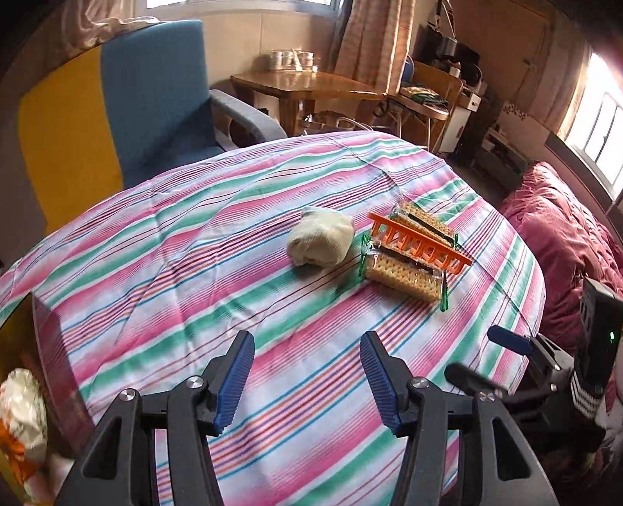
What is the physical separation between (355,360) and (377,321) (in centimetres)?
4.6

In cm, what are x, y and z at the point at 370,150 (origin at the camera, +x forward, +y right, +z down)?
(44.4, 12.0, -20.8)

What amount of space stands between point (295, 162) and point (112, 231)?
0.297 metres

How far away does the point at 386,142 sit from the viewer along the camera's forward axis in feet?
1.607

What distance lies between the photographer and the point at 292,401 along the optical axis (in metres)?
0.161

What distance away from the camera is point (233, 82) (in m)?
0.878

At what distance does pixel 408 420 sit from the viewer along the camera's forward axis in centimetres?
6.0

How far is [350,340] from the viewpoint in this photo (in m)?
0.200

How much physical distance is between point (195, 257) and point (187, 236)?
35 millimetres

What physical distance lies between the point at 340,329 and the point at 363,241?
10.5 centimetres

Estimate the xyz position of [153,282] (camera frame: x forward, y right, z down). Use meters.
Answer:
(0.209, -0.164, 0.028)

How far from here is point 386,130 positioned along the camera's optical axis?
4.916 feet

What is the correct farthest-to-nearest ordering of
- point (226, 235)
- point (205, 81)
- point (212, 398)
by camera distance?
1. point (205, 81)
2. point (226, 235)
3. point (212, 398)

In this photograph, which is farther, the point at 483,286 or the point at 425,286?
the point at 483,286

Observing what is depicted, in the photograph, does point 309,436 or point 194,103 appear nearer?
point 309,436

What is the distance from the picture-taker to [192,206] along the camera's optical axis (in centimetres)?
28.4

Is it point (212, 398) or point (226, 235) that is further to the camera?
point (226, 235)

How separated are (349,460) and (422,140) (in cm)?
192.7

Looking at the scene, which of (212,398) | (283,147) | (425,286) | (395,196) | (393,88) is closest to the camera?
(212,398)

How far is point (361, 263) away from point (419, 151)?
1.337 ft

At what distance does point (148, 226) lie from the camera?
0.257m

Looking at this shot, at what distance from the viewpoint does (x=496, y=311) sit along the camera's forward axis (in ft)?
0.779

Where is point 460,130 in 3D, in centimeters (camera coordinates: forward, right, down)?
(158.5, 127.4, -107.8)
